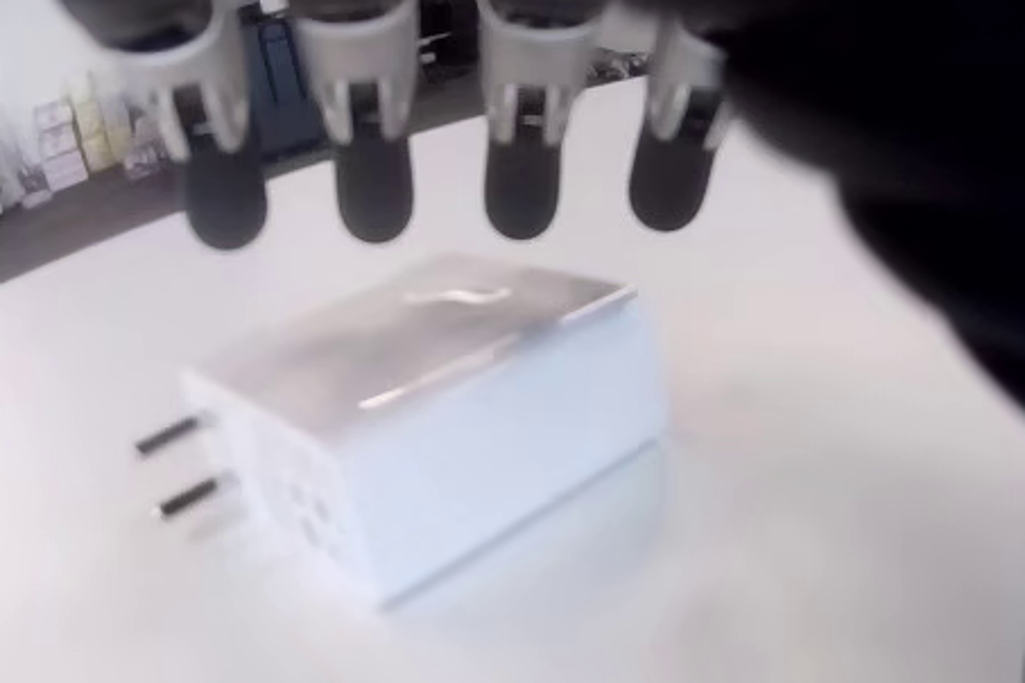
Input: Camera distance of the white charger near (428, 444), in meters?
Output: Depth: 0.127 meters.
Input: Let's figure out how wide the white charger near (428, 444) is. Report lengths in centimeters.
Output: Probably around 7.1 centimeters.
